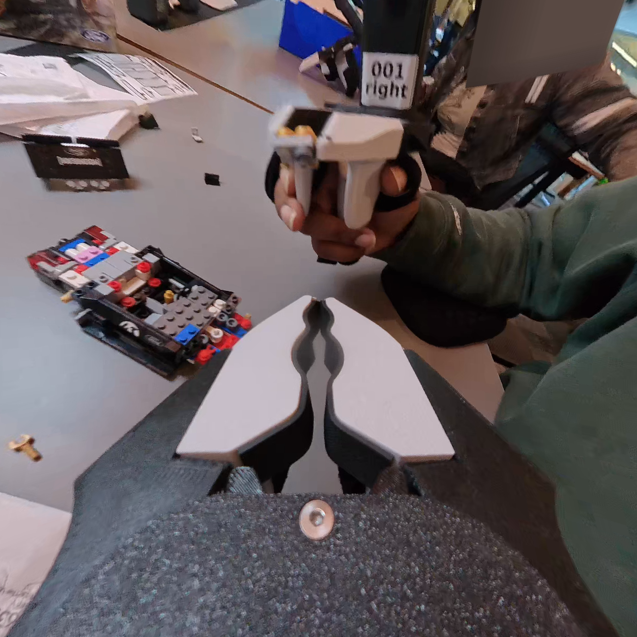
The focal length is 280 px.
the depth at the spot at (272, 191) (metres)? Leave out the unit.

0.198

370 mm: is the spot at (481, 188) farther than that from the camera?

Yes.

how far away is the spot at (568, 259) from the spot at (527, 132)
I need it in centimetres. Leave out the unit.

70.5

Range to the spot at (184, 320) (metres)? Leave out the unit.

0.191

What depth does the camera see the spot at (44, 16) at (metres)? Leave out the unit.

0.342

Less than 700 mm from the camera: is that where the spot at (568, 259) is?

Yes.

